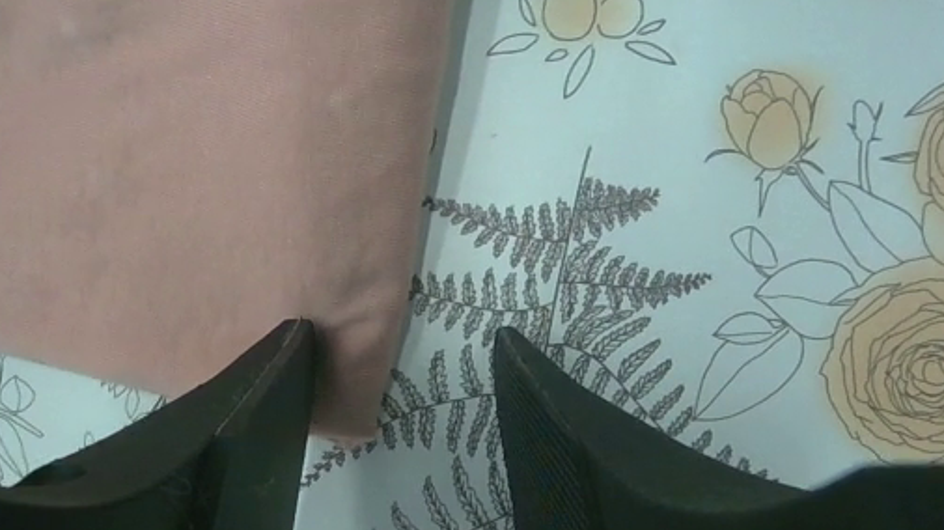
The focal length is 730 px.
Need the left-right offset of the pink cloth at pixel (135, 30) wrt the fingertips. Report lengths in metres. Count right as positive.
-0.055

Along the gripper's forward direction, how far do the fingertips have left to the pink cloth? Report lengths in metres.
0.051

